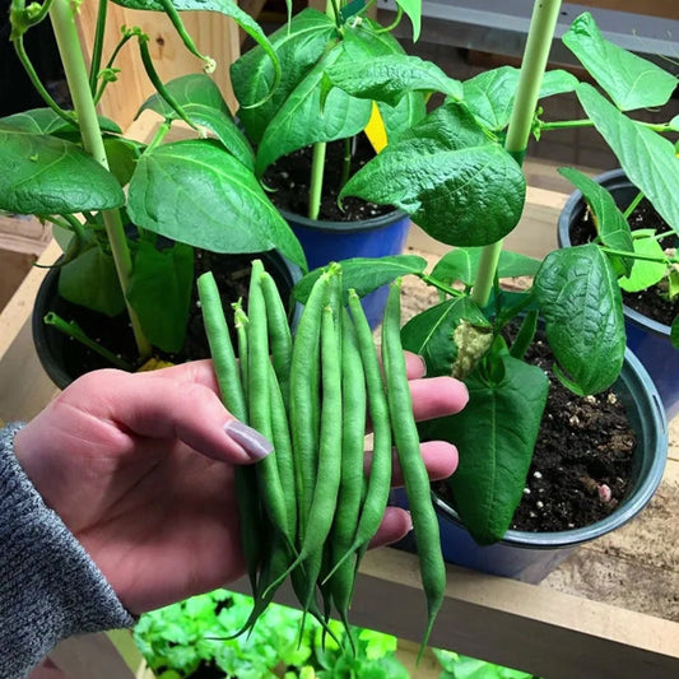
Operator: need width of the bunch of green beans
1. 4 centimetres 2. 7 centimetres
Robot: 2
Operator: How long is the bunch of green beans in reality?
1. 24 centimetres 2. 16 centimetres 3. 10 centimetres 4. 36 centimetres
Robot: 2
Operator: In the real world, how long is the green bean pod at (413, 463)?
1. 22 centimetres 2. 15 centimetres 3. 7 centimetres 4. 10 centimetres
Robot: 2
